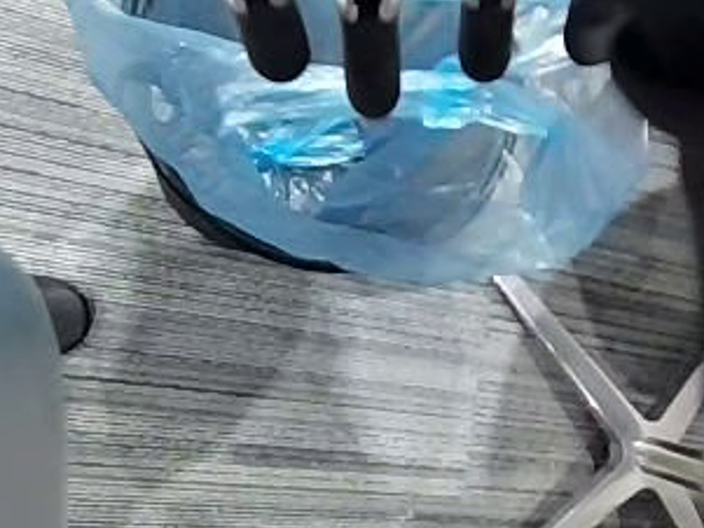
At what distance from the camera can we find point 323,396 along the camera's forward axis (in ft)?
1.988

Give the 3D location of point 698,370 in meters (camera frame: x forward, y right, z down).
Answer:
(0.691, 0.355, 0.109)

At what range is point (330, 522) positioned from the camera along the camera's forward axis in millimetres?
606

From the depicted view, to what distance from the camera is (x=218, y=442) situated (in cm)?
57.9

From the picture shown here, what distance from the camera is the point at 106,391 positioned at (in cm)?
55.6

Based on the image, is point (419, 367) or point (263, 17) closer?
point (263, 17)

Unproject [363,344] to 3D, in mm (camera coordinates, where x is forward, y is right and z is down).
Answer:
(616, 11, 69)

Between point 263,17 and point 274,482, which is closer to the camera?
point 263,17

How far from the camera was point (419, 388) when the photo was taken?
631 mm

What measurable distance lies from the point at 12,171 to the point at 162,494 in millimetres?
262

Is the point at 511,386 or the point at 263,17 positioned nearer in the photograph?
the point at 263,17

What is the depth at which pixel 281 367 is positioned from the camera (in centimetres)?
59.5

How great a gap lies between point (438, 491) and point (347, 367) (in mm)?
142

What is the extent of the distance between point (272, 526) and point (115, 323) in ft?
0.668

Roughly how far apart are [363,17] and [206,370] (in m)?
0.460

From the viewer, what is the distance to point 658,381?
27.80 inches

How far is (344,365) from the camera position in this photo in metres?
0.611

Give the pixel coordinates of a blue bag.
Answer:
[354,146]
